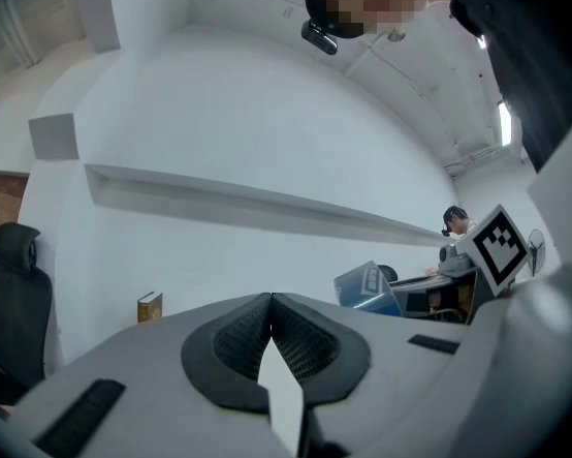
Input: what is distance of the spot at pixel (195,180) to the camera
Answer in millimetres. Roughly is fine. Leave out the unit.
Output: 544
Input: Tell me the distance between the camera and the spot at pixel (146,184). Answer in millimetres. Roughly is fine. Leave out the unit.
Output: 545
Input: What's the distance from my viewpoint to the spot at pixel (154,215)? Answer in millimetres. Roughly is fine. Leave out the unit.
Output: 560
